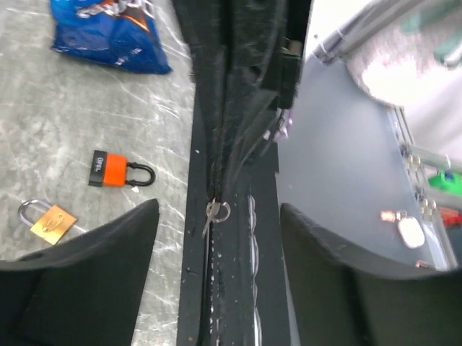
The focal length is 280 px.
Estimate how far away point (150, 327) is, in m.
0.326
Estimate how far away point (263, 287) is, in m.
0.401
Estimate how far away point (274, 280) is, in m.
0.413
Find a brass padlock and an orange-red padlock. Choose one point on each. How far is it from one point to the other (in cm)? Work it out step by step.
Brass padlock: pixel (55, 223), depth ≈ 31.9 cm
Orange-red padlock: pixel (108, 172), depth ≈ 35.8 cm
Difference across the image ≈ 7.3 cm
Depth difference = 35.8 - 31.9 = 3.9 cm
Distance = sqrt(difference across the image^2 + depth difference^2) = sqrt(7.3^2 + 3.9^2) = 8.3 cm
